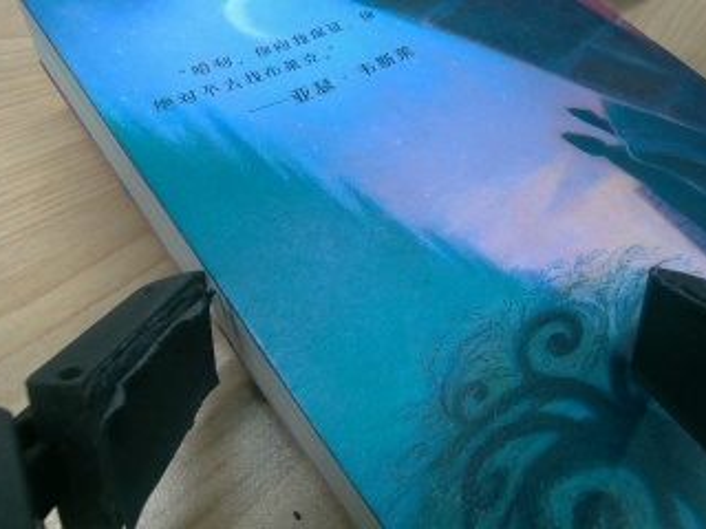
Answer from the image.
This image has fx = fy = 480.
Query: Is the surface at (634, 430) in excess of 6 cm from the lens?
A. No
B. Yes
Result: B
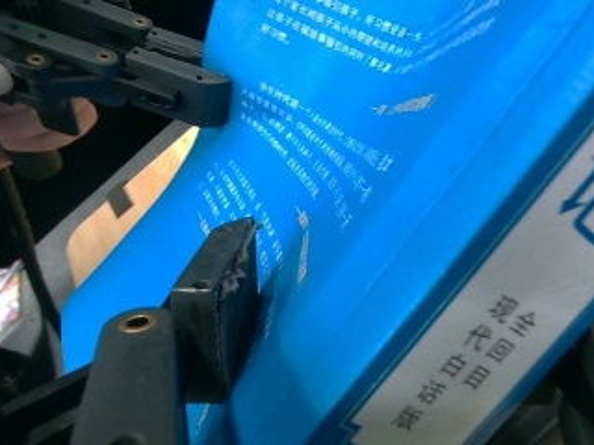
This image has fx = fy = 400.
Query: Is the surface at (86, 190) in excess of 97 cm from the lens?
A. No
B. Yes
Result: B
